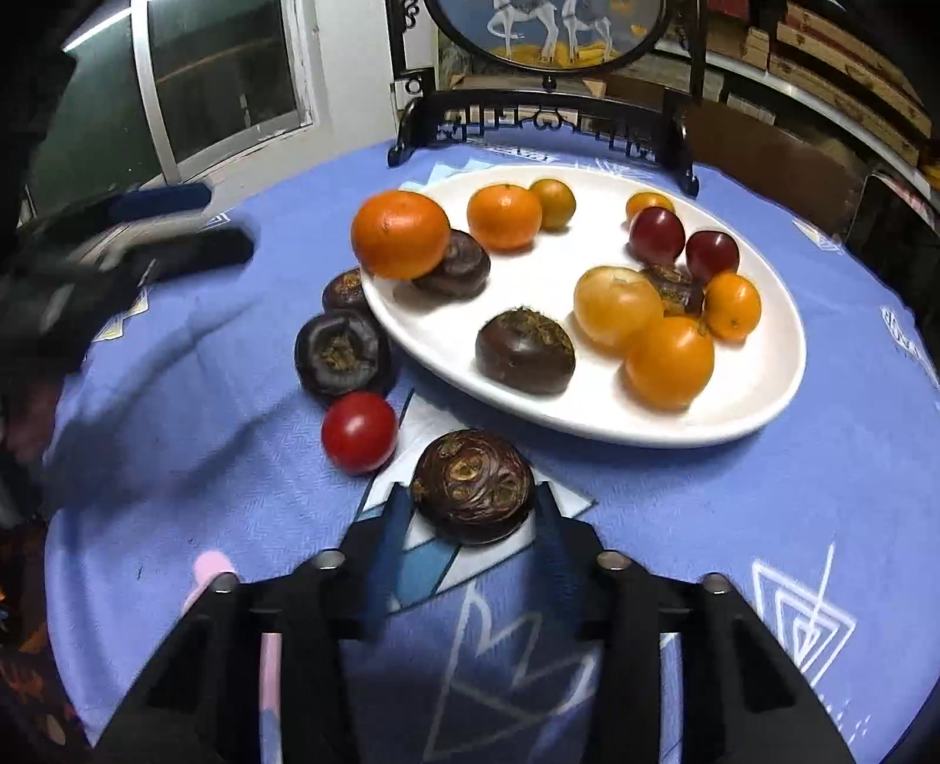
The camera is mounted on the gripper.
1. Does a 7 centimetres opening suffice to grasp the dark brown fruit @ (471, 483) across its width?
Yep.
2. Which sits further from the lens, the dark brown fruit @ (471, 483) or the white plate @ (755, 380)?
white plate
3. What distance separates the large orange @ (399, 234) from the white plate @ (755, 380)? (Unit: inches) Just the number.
7.0
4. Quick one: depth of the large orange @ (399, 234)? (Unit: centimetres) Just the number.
13.6
